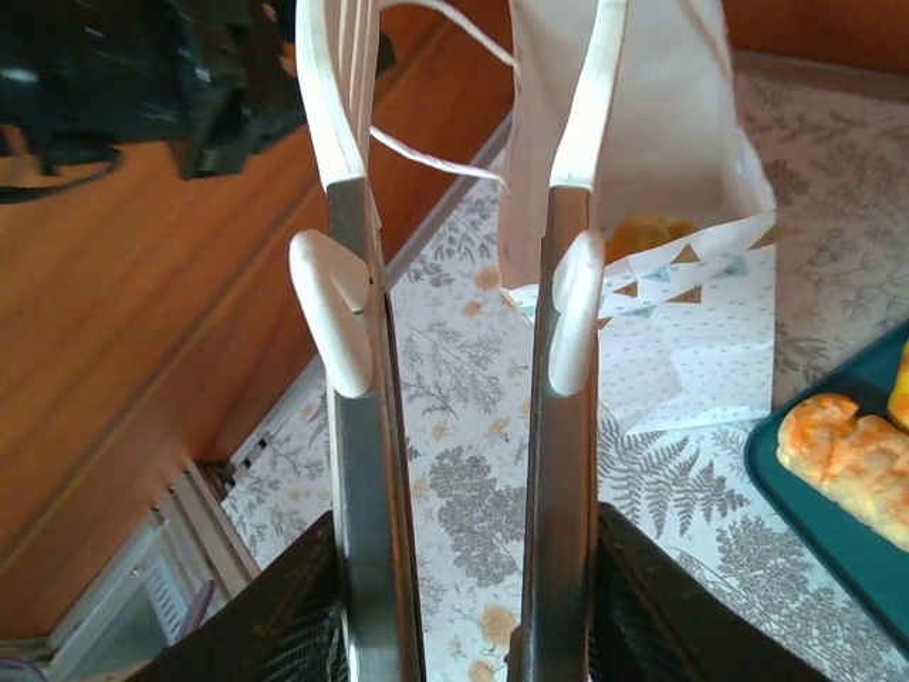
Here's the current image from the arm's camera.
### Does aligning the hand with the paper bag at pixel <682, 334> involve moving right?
yes

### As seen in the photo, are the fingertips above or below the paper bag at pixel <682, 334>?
below

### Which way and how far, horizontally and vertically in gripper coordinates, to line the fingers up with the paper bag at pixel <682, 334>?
right: 4.6 inches / down: 2.1 inches

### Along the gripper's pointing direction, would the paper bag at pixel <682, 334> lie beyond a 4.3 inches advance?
yes

